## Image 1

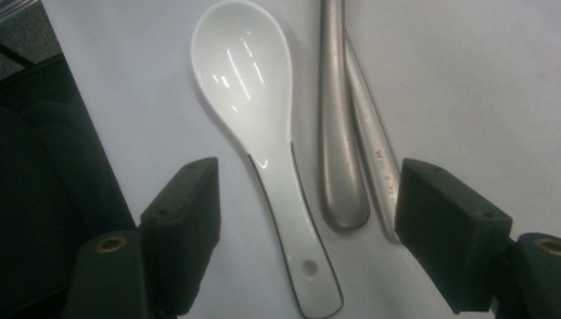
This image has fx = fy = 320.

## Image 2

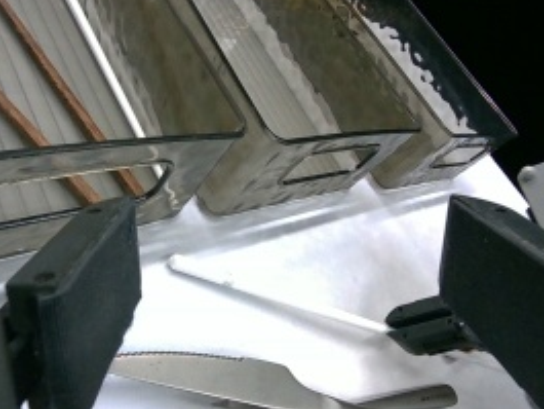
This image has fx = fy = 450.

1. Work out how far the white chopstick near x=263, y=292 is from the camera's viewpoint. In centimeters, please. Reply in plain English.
I'd estimate 26cm.
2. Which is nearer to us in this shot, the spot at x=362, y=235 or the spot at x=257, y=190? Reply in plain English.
The spot at x=257, y=190.
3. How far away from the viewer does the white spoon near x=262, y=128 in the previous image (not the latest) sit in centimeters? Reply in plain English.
Somewhere near 14cm.
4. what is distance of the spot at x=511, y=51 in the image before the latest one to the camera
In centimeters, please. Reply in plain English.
It's about 15cm away.
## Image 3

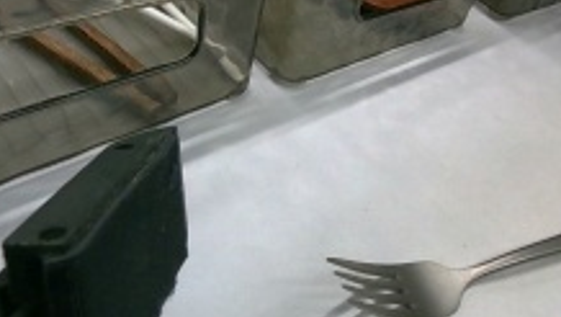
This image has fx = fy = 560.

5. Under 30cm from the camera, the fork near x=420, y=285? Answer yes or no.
yes
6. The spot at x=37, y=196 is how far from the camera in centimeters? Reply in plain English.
Somewhere near 21cm.
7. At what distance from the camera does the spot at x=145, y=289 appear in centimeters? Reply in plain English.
Somewhere near 9cm.
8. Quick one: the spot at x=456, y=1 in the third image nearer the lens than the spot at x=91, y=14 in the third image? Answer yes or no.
no
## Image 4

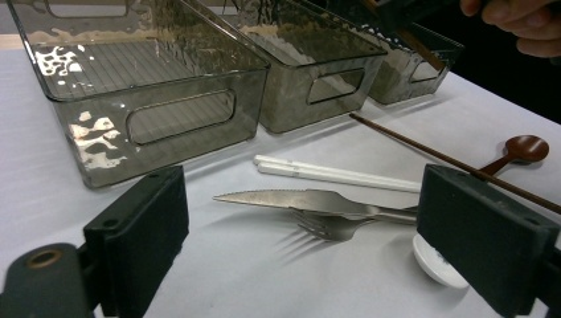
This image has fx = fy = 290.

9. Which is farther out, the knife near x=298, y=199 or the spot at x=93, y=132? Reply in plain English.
The more distant is the knife near x=298, y=199.
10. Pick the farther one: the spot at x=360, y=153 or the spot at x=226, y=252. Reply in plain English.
The spot at x=360, y=153 is deeper.
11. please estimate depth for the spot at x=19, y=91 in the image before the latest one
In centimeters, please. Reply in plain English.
24cm from the camera.
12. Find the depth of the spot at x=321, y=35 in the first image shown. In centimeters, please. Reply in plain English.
Around 15cm.
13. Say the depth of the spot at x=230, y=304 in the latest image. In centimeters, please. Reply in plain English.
The spot at x=230, y=304 in the latest image sits about 17cm away.
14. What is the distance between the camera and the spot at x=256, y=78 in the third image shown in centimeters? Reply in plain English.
Around 27cm.
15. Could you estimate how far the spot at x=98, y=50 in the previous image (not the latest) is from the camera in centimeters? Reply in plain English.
It's about 26cm away.
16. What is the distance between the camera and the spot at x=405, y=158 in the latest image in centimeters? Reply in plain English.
It's about 31cm away.
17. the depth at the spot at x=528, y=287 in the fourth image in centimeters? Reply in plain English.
Approximately 7cm.
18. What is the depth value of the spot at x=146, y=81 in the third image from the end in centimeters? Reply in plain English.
Depth: 26cm.
